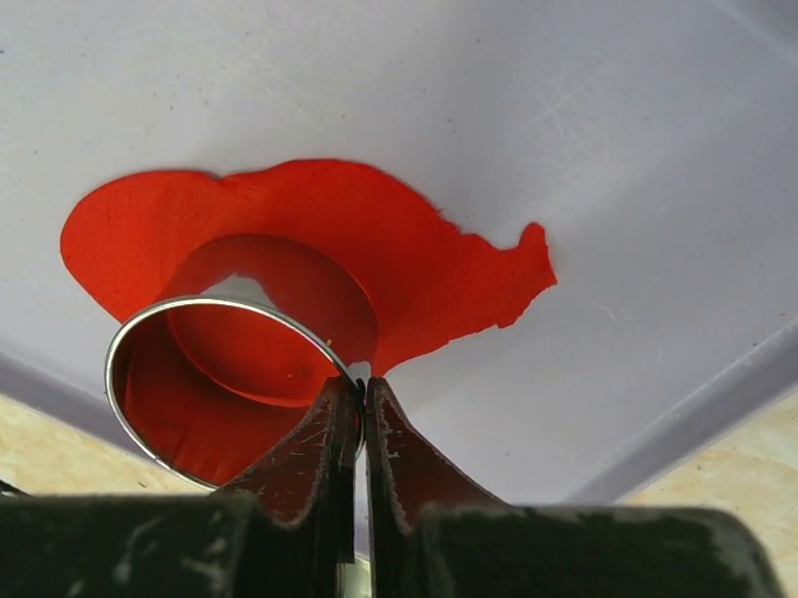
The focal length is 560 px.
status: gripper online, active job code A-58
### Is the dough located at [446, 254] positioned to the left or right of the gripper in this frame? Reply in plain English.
Right!

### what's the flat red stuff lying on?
the pale greyish tray

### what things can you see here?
a flat red dough-like sheet, a shiny metal ring cutter, a pale tray and the dark gripper jaws.

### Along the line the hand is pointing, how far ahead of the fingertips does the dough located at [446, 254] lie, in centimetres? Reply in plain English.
3.0 centimeters along the approach axis.

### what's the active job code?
the active job code is A-58.

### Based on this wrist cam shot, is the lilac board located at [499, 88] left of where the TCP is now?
no

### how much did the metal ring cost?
can't tell from the photo

